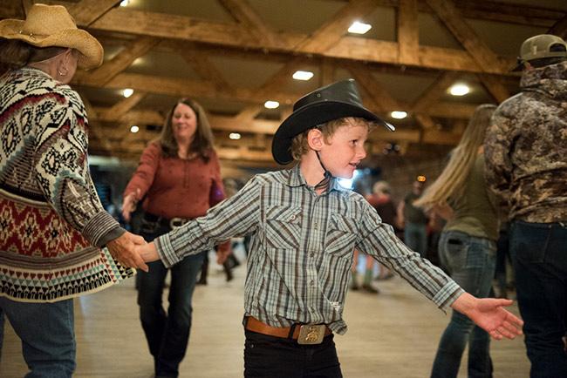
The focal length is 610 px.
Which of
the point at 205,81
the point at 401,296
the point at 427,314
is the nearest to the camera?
the point at 427,314

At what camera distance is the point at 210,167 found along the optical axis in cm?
354

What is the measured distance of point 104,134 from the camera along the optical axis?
15719 mm

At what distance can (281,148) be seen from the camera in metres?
2.07

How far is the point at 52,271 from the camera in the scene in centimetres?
184

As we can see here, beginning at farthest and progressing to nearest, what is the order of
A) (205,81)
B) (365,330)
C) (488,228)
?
1. (205,81)
2. (365,330)
3. (488,228)

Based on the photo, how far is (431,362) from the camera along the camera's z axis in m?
4.14

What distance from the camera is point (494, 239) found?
3098 mm

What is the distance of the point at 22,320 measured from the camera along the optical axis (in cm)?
181

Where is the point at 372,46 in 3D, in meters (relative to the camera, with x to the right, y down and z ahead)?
(1.11, -1.78, 7.64)

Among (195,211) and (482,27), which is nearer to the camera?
(195,211)

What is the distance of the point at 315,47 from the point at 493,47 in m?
3.48

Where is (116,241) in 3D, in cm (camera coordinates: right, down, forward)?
(-50, 16, 183)

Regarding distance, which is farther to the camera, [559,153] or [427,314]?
[427,314]

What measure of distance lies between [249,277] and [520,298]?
1.35m

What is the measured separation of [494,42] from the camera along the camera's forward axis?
9094 mm

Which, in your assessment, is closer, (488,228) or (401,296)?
(488,228)

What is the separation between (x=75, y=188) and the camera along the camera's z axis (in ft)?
5.87

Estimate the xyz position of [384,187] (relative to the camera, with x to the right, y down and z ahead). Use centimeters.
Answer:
(165, -2, 1005)

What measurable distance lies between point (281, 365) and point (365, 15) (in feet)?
20.5

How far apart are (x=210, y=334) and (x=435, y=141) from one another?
10371 millimetres

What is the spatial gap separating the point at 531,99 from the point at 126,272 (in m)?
1.83

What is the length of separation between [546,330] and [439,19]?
596 centimetres
